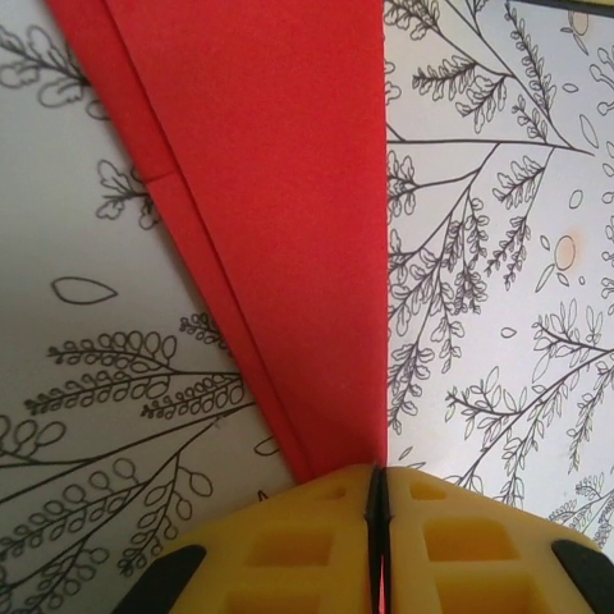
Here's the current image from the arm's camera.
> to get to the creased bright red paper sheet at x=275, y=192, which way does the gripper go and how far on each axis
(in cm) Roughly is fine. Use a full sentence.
Your fingertips get to the creased bright red paper sheet at x=275, y=192 if you move the hand 2 cm left, 6 cm up and 0 cm forward.
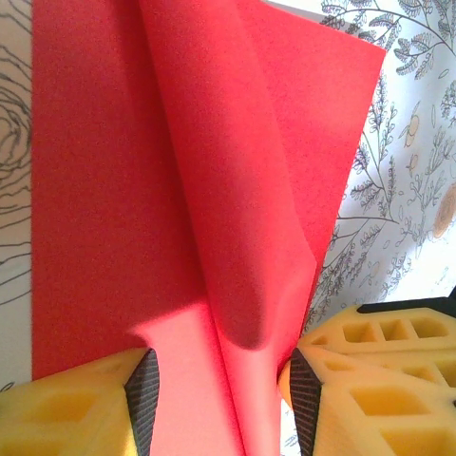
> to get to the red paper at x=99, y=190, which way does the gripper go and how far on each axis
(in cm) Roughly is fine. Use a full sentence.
Your fingertips get to the red paper at x=99, y=190 if you move the hand 2 cm left, 5 cm up and 0 cm back.
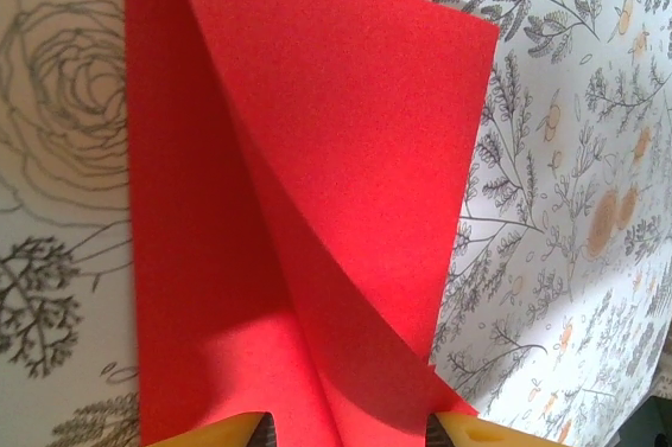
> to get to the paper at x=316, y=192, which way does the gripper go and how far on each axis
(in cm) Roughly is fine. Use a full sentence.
Your fingertips get to the paper at x=316, y=192 if you move the hand 1 cm left, 4 cm up and 3 cm forward.
